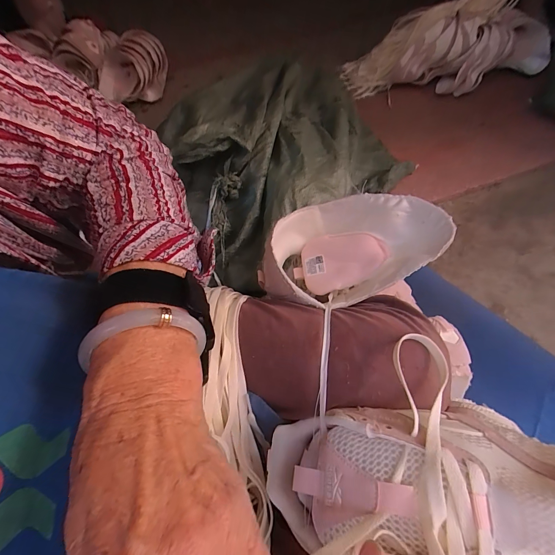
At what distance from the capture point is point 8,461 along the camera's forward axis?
176 millimetres

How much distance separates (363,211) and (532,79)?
1199mm

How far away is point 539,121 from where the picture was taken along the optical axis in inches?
39.05

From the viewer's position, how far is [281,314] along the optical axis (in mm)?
302

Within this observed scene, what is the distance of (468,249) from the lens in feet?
2.677

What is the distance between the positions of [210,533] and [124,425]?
5.6 cm

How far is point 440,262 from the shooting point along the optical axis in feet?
2.547

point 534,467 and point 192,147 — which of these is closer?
point 534,467

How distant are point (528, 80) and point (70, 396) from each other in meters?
1.545

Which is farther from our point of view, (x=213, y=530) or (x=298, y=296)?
(x=298, y=296)

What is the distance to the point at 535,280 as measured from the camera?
75.5 cm

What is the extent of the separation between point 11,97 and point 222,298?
21.8 centimetres

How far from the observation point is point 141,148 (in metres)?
0.220

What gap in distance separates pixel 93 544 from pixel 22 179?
0.641ft

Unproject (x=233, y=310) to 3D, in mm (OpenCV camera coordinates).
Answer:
(-45, 34, 315)

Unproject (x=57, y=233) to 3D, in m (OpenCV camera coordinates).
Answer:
(-0.167, -0.033, 0.234)

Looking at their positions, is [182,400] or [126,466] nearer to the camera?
[126,466]

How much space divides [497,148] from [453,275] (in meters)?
0.504

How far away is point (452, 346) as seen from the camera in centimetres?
44.9

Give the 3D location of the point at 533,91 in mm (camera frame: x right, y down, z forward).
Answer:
(876, -637, 1050)

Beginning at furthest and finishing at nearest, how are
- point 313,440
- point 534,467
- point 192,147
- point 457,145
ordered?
point 457,145 > point 192,147 > point 313,440 > point 534,467

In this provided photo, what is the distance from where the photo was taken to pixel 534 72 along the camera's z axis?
1095 millimetres

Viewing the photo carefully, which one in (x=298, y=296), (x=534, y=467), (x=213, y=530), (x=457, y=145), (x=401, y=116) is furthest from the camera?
(x=401, y=116)
